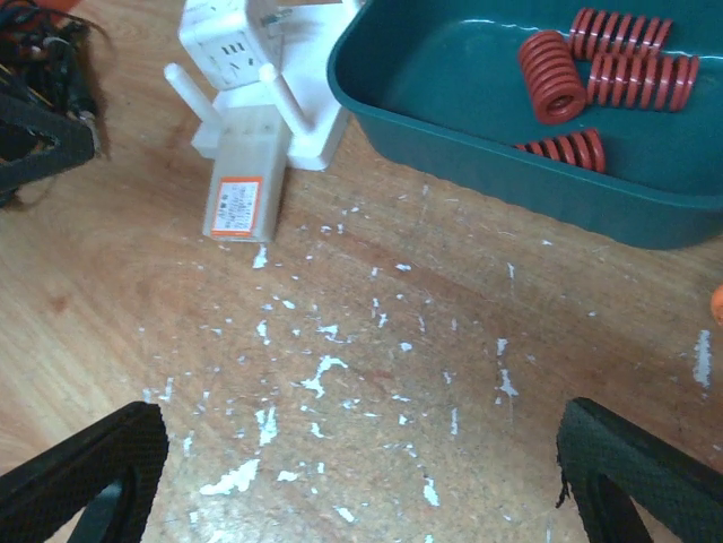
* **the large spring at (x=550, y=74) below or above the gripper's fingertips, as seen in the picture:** Above.
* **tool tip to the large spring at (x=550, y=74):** 0.249 m.
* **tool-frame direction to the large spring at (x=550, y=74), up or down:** Up.
